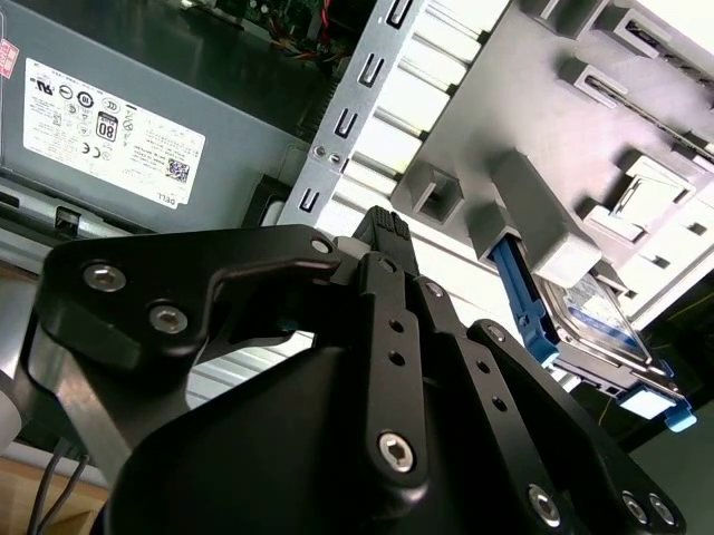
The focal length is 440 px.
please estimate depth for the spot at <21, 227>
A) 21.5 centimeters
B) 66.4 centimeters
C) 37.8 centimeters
A
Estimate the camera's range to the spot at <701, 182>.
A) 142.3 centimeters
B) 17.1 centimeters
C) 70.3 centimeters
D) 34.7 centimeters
D
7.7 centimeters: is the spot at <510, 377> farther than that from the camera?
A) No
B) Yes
B
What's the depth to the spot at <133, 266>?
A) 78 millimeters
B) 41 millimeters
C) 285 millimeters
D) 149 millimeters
A
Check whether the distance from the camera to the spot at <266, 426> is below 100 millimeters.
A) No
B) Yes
B
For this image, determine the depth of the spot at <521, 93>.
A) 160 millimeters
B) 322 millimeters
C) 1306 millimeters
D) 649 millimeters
B
